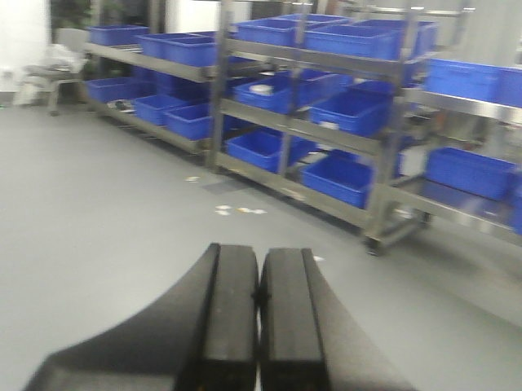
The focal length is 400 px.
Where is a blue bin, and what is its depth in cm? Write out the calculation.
Position in the image: (462, 170)
Opposite edges: (464, 191), (474, 153)
Size in the image = sqrt((474 - 464)**2 + (191 - 153)**2) = 39 px
Real size ~ 19.4 cm
Depth = focal length * real size / size in the image = 400 * 19.4 / 39 = 199.0 cm
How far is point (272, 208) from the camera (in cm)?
245.6
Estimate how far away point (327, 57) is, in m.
2.108
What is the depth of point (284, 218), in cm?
234.6
